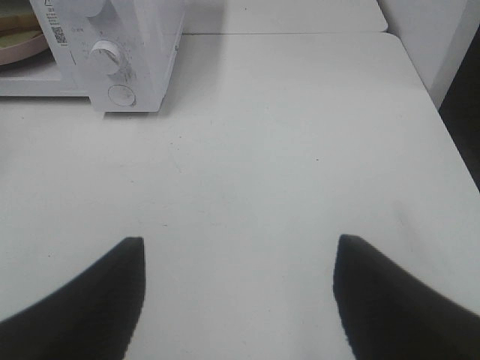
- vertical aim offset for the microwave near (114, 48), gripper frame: up 43mm
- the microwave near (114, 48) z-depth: 451mm
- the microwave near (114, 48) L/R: left
